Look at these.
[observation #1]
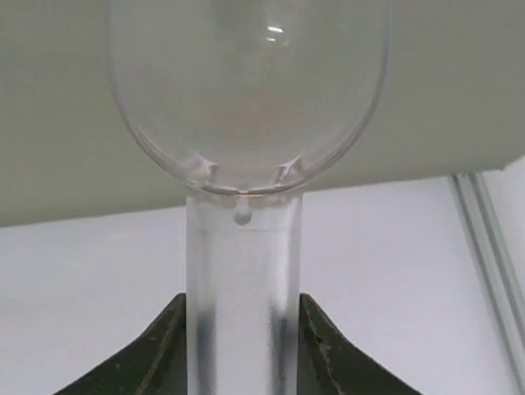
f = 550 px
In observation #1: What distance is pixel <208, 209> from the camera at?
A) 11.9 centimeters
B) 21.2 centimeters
A)
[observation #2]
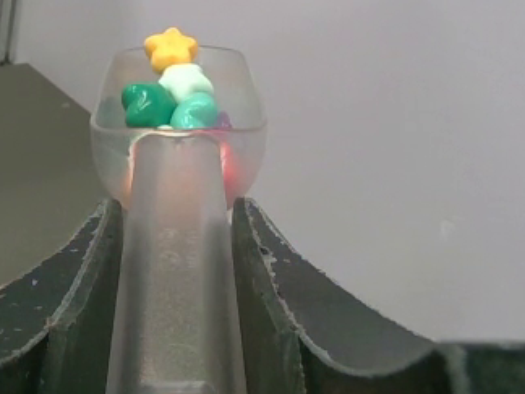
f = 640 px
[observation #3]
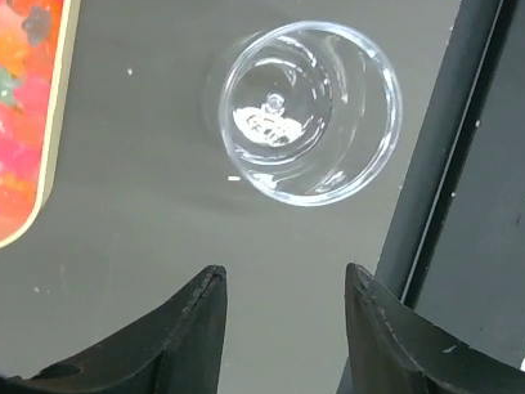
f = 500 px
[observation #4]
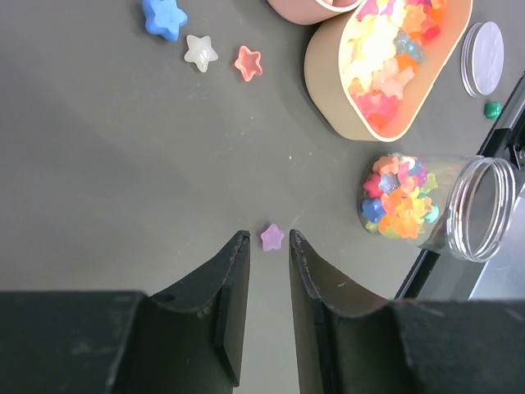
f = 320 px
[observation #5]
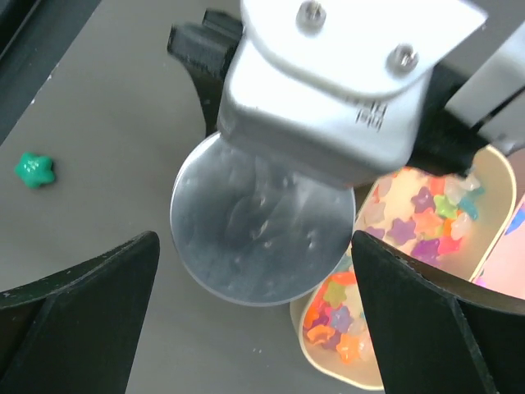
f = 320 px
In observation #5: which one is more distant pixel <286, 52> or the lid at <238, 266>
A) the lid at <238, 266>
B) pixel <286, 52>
A)
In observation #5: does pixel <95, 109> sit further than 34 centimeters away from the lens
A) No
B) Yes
A)
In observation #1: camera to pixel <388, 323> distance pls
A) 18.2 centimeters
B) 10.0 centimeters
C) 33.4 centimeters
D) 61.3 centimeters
D)
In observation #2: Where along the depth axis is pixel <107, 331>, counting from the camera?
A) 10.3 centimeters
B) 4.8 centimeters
A)
